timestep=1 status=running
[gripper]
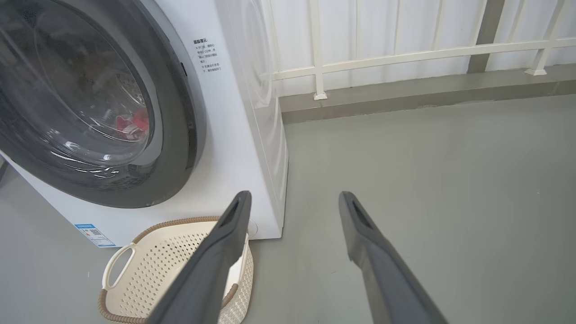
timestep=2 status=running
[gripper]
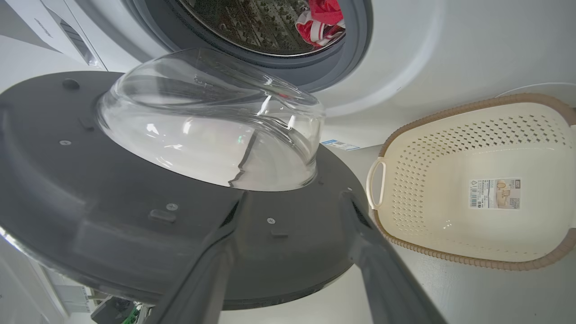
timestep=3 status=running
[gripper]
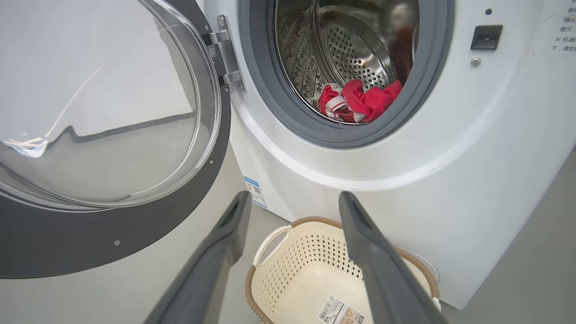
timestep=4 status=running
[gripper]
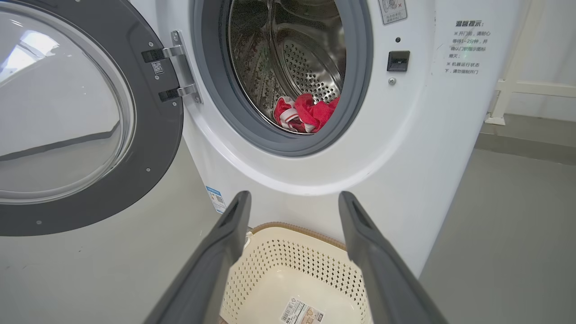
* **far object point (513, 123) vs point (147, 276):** point (513, 123)
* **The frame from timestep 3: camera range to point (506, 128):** 21.4 centimetres
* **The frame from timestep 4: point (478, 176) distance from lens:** 75.2 centimetres
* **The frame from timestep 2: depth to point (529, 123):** 30.6 centimetres
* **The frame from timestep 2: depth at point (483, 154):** 41.5 centimetres
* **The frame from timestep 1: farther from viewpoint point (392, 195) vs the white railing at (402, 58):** the white railing at (402, 58)
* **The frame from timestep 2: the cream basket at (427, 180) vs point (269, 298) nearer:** point (269, 298)
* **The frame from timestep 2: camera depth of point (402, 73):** 32.3 centimetres
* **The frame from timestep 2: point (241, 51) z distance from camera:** 46.4 centimetres
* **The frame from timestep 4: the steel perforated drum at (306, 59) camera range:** 68.9 centimetres
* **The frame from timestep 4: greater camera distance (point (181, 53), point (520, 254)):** point (520, 254)
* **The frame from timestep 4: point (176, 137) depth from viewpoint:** 48.0 centimetres
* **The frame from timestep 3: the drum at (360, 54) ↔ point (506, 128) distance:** 51.3 centimetres
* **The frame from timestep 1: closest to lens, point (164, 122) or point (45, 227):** point (164, 122)
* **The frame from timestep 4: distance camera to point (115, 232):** 75.2 centimetres
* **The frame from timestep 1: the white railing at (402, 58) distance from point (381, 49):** 11.6 centimetres
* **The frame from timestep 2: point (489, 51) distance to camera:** 23.5 centimetres
